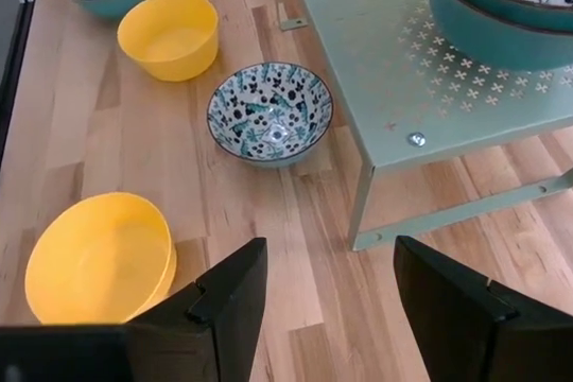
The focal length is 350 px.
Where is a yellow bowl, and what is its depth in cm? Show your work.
Pixel: (167, 33)
Opposite edges: (118, 40), (218, 40)
Size in the image = 218 − 118 = 100 px
True size ≈ 11.7 cm
Depth = focal length × true size ÷ size in the image = 350 × 11.7 ÷ 100 = 40.9 cm
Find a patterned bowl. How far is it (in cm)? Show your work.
Pixel: (271, 106)
Opposite edges: (246, 160), (293, 65)
Size in the image = √((293 − 246)² + (160 − 65)²) = 106 px
True size ≈ 10.9 cm
Depth = focal length × true size ÷ size in the image = 350 × 10.9 ÷ 106 = 36.0 cm
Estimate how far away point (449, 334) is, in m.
0.074
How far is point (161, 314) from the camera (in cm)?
6.1
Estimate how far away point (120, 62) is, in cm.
44.8
